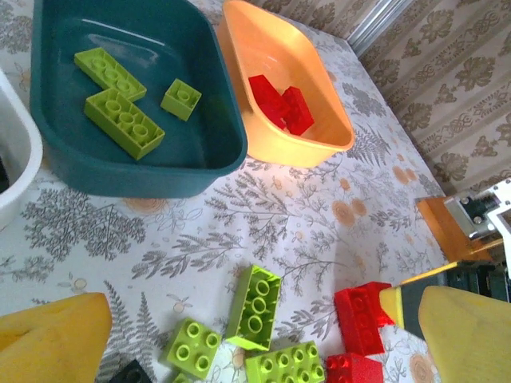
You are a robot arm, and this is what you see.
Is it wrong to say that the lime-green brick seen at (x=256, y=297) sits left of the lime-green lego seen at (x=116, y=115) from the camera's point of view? yes
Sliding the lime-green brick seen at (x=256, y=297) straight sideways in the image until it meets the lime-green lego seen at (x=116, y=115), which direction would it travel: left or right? left
